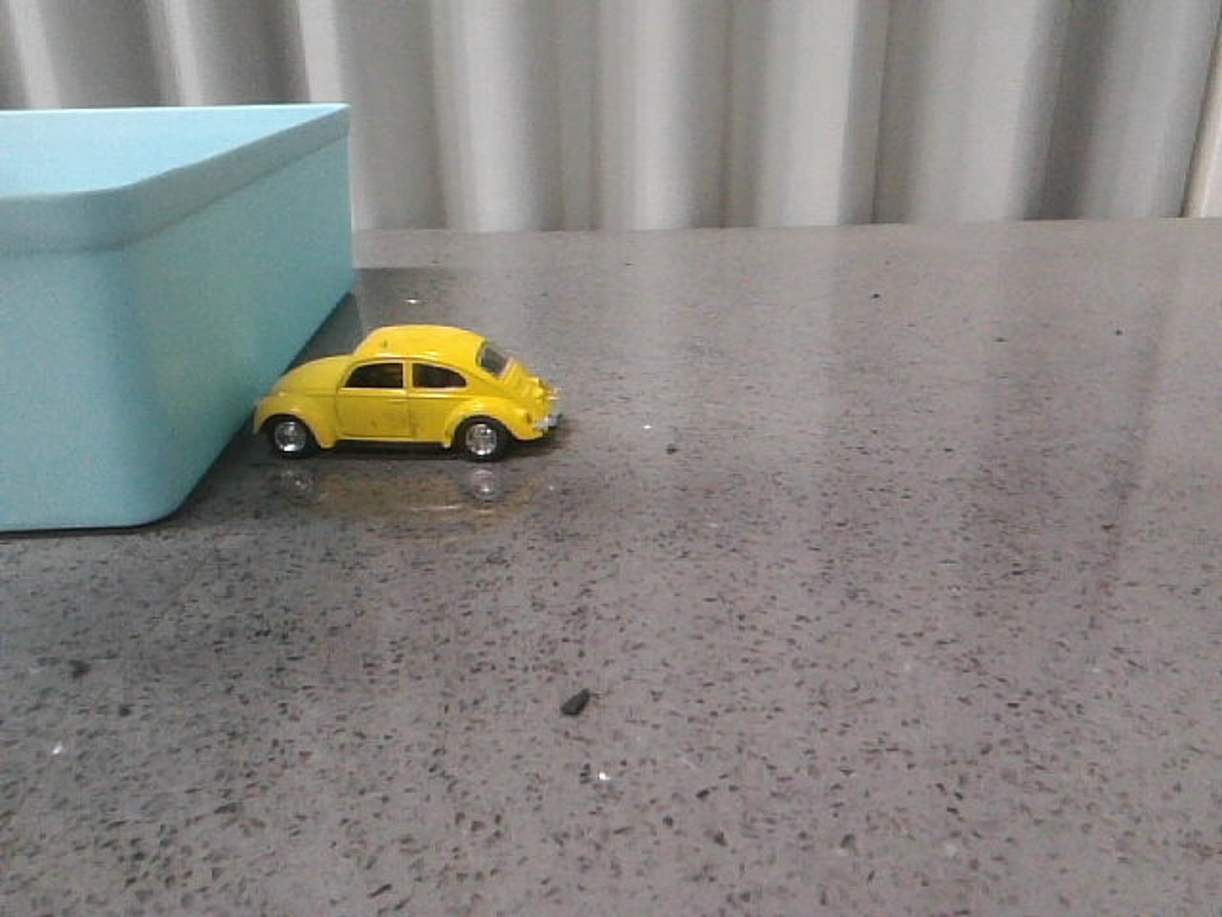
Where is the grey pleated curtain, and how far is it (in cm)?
(657, 111), 69.0 cm
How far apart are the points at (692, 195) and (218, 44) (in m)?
0.367
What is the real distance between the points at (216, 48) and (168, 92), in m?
0.122
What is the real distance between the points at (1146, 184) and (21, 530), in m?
0.750
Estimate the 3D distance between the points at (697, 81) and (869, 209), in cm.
19.4
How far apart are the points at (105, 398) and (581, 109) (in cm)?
57.3
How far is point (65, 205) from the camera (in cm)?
24.0
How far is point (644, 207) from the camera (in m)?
0.721
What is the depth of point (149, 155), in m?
0.531
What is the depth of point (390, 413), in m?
0.327
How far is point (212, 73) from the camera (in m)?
0.692
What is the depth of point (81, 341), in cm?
25.8
